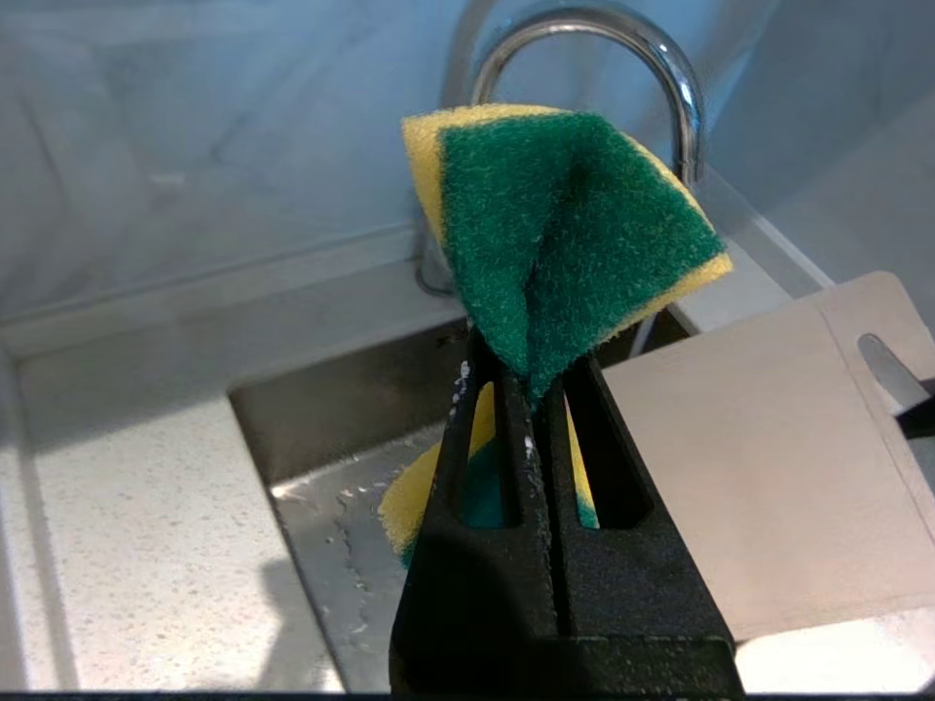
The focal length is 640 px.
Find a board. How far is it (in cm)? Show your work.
Position in the image: (768, 458)
Opposite edges: (757, 316), (901, 611)
Apparent span = sqrt((901 - 757)**2 + (611 - 316)**2) = 328 px
Actual span ~ 21.2 cm
Depth = focal length * actual span / apparent span = 640 * 21.2 / 328 = 41.4 cm
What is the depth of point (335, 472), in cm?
74.0
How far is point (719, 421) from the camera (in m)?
0.46
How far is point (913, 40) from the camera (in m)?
0.57
